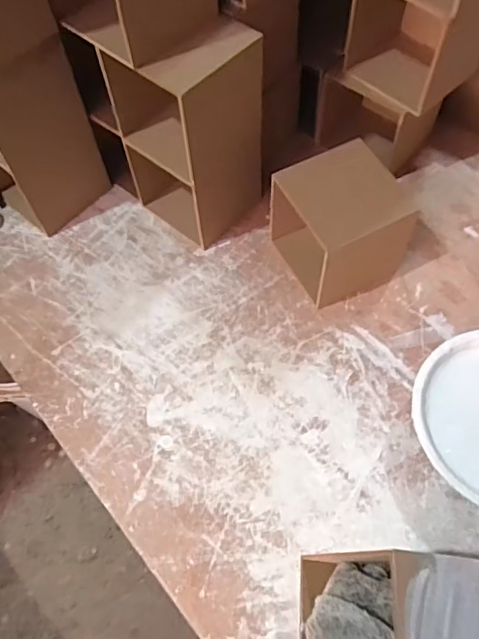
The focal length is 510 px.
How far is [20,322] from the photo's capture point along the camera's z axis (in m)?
0.59

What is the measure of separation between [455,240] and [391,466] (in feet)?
0.95

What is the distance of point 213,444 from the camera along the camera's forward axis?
0.51 meters

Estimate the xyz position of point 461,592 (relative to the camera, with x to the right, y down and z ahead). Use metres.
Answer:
(0.144, 0.177, 0.332)

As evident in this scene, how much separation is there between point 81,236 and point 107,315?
12.5cm

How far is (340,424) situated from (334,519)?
3.59 inches

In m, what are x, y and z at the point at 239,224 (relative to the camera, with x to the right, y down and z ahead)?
(0.000, -0.120, 0.645)

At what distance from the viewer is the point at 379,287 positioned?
0.59 meters

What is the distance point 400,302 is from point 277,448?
0.22m

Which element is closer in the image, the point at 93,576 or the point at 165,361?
the point at 165,361

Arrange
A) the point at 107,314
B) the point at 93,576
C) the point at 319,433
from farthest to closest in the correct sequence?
the point at 93,576 → the point at 107,314 → the point at 319,433

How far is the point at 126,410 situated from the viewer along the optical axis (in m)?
0.53

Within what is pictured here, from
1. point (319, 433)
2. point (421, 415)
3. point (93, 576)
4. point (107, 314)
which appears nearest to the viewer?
point (421, 415)

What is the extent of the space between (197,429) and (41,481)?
32.53 inches

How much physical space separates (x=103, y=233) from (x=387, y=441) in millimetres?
412

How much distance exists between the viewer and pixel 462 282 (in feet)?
1.93

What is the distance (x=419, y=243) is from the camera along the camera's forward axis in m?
0.61

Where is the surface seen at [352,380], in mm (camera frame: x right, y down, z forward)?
(118, 64, 536)

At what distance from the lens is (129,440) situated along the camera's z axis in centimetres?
51.4

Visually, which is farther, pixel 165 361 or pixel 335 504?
pixel 165 361

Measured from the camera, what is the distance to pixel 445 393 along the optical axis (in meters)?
0.48

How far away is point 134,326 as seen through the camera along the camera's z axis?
57.7cm

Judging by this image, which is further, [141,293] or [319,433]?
[141,293]
